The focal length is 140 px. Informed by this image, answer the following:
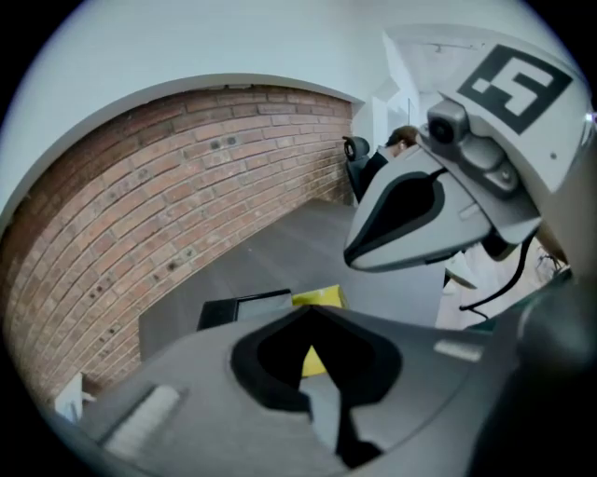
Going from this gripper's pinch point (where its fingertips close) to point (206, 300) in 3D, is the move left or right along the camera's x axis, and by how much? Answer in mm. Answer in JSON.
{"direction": "left", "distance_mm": 359}

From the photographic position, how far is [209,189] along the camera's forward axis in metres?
0.49

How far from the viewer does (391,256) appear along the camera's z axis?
8.5cm

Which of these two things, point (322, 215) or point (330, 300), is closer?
point (330, 300)

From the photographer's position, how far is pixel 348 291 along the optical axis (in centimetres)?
39.4

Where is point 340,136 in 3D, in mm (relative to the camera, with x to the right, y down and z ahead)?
(283, -780, 940)

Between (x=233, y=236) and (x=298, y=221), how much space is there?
1.113 ft

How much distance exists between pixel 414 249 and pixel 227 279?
577 mm

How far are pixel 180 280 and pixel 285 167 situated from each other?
0.77 m

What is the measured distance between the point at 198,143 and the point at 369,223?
24.71 inches

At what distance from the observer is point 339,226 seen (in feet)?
2.14

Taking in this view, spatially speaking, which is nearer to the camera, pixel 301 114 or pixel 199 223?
pixel 199 223

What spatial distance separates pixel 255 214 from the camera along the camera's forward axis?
2.261ft

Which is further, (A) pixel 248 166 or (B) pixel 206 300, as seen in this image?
(A) pixel 248 166

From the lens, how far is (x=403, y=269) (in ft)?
1.34

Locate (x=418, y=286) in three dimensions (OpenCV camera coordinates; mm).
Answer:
(355, 155, 350)

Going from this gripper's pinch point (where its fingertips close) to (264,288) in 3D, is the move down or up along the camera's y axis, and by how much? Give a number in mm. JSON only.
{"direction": "down", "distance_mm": 121}

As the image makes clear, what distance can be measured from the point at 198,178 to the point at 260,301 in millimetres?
505

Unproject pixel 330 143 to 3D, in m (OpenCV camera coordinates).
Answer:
(0.196, -0.676, 0.895)

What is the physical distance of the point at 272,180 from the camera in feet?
2.27

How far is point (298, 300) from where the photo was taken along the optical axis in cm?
36.6

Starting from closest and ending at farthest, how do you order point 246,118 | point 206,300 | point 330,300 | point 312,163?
1. point 330,300
2. point 206,300
3. point 246,118
4. point 312,163

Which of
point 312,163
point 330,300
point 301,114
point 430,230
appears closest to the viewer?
point 430,230

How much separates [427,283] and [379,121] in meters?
1.30

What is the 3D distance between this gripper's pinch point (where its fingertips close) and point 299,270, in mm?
382

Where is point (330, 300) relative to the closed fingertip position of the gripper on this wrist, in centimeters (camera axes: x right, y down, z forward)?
(6.9, 12.8, 26.4)

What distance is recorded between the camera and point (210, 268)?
0.55 meters
